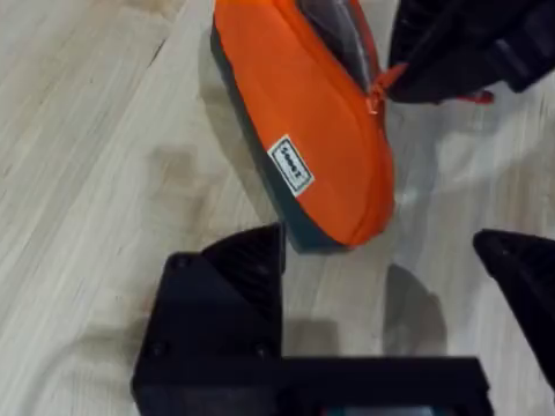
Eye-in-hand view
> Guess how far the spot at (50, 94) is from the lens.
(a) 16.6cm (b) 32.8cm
b
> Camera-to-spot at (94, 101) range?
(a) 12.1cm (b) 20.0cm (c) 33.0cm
c
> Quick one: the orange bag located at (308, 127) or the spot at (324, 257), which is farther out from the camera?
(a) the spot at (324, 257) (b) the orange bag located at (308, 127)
a
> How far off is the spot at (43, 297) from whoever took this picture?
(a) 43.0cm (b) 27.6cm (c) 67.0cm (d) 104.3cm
b
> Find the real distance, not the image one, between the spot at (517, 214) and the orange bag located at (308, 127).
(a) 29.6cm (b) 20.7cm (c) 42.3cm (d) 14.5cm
b
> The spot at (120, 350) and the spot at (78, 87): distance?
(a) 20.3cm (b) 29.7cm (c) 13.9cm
a
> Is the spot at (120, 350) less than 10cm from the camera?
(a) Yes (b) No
b
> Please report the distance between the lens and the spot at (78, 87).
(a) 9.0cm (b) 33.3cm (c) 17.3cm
b
